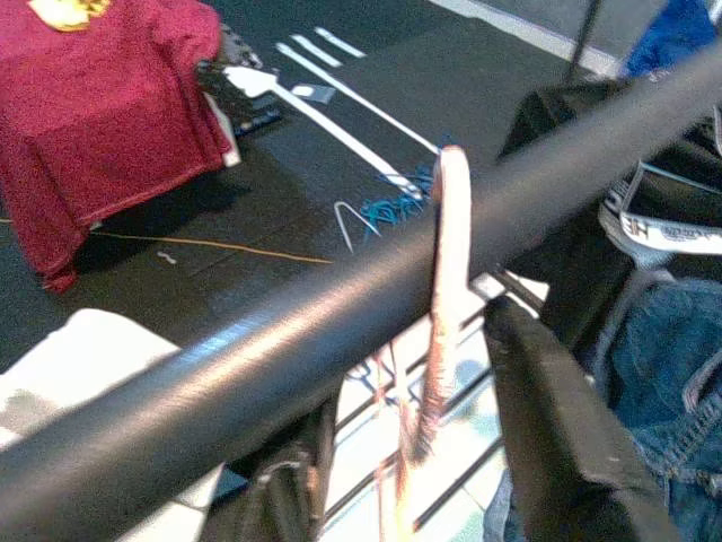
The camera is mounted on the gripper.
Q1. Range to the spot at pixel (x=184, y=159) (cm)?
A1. 105.6 cm

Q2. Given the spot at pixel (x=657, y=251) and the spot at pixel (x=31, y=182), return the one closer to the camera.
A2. the spot at pixel (x=657, y=251)

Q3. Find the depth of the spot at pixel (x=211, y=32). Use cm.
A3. 105.2 cm

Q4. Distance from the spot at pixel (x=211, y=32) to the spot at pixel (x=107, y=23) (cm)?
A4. 21.1 cm

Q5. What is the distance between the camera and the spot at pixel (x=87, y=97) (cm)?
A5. 91.7 cm

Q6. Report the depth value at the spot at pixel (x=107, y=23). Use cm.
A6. 96.1 cm

